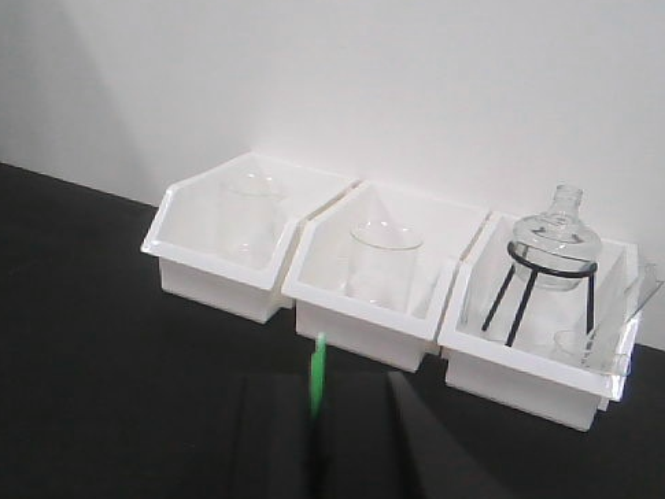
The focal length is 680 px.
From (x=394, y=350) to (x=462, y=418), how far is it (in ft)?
0.296

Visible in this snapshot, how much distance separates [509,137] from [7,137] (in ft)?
2.420

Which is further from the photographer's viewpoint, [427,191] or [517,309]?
[427,191]

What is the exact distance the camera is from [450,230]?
795 millimetres

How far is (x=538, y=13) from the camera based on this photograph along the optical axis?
0.704 meters

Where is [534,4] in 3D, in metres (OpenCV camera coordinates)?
(0.206, -0.251, 0.702)

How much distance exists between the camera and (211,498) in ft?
0.277

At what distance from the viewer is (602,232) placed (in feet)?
2.474

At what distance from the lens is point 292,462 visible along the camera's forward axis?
3.69 inches

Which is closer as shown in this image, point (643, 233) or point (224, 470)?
point (224, 470)

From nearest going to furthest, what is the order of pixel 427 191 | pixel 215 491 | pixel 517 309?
pixel 215 491 < pixel 517 309 < pixel 427 191

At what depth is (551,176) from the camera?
0.754 metres

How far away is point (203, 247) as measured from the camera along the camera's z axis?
29.75 inches

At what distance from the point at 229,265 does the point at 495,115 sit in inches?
13.22

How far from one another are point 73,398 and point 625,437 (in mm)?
475

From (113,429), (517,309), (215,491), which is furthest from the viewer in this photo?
(517,309)

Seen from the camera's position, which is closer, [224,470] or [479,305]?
[224,470]

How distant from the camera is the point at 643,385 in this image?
27.23 inches

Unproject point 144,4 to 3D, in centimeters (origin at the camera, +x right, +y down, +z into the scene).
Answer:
(-24.1, -31.4, 86.4)

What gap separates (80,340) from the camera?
630 mm

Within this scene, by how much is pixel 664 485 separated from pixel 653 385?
0.157 metres

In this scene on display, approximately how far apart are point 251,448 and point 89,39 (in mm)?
927

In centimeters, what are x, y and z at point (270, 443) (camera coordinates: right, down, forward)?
(-0.9, 2.8, 9.8)
